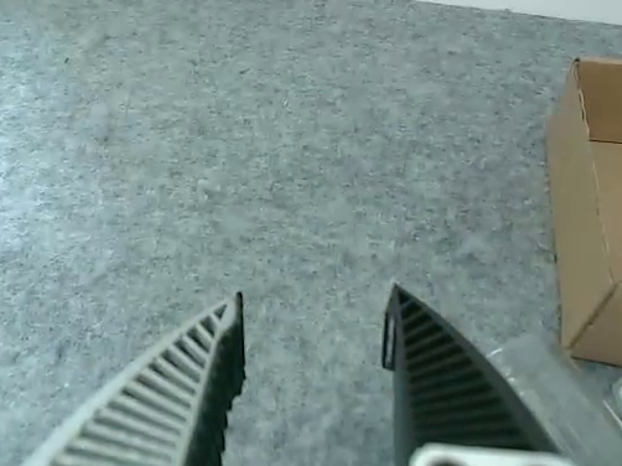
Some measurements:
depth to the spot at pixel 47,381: 21 cm.
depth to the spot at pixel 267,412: 21 cm.
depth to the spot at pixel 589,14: 44 cm.
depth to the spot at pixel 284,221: 27 cm.
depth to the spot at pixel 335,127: 33 cm.
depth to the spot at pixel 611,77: 30 cm.
